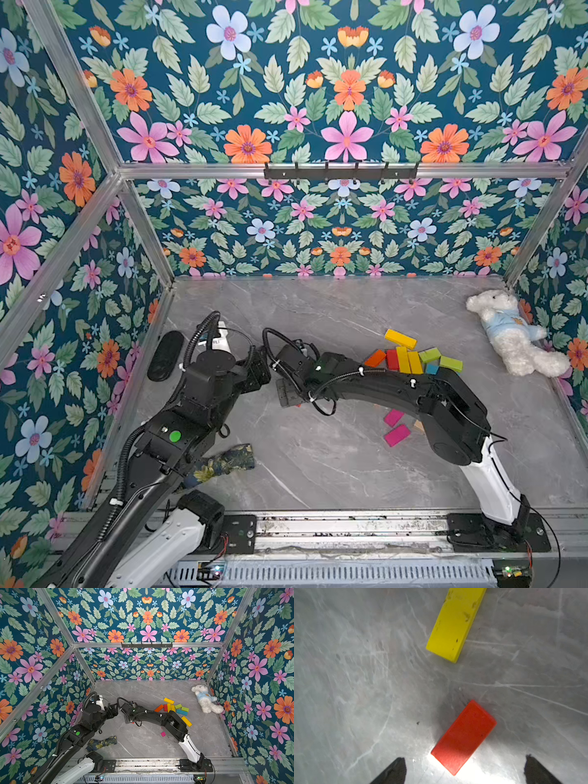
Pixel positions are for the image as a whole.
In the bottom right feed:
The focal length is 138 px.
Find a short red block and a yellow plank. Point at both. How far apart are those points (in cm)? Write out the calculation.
Short red block: at (463, 737), depth: about 12.1 cm
Yellow plank: at (459, 611), depth: about 12.3 cm
Offset in the image plane: about 10.3 cm
Depth offset = 12.3 - 12.1 = 0.2 cm
Distance = sqrt(offset in the image plane^2 + depth offset^2) = sqrt(10.3^2 + 0.2^2) = 10.3 cm
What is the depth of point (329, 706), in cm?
15.0
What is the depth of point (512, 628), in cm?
13.2
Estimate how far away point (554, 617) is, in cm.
12.9
